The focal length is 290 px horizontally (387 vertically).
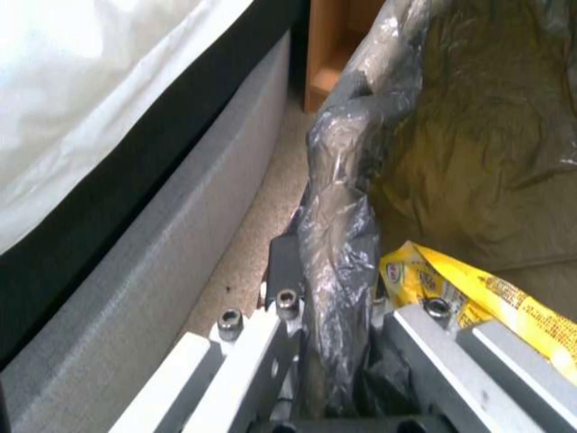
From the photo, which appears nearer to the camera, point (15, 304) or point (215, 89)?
point (15, 304)

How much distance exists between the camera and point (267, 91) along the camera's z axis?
0.62m

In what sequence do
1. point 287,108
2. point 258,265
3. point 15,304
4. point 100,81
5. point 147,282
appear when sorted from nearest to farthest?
point 100,81 → point 15,304 → point 147,282 → point 258,265 → point 287,108

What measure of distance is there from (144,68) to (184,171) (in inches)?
7.28

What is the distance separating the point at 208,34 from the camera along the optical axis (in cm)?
33.7

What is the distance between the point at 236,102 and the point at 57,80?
362mm

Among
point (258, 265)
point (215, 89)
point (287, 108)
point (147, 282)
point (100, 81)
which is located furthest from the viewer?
point (287, 108)

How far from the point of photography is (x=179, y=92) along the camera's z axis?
0.41 meters

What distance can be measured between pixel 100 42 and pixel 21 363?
0.916 feet

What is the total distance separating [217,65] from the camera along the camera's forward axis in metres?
0.47

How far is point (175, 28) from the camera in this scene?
298 mm

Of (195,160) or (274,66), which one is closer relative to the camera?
(195,160)

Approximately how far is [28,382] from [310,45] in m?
0.70

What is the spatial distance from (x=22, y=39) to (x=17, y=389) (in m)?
0.28

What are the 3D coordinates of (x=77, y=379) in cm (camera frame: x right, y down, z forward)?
(-24.7, 14.0, 34.4)

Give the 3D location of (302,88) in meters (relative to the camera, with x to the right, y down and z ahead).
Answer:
(0.040, -0.301, 0.910)

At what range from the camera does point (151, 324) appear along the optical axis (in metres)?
0.44

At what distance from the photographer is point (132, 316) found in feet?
1.30

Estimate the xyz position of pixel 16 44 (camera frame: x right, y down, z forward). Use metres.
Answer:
(-0.172, -0.083, 0.186)

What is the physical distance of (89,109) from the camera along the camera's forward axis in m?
0.25

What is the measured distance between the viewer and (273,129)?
725 mm

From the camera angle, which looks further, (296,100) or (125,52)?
(296,100)
